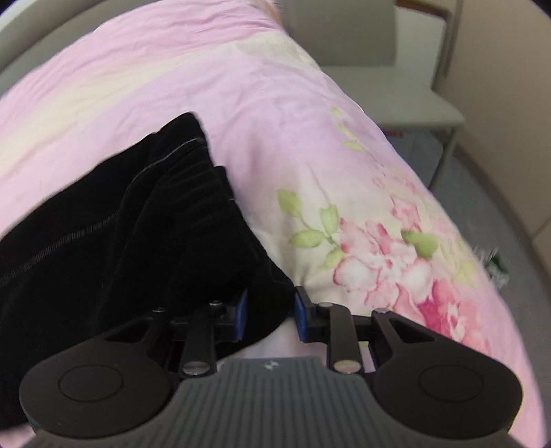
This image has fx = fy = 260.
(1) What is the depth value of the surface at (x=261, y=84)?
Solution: around 0.292 m
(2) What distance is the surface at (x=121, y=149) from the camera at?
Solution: around 0.250 m
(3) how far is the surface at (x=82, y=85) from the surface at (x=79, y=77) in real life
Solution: around 0.059 m
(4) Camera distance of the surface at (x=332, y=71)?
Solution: around 0.729 m
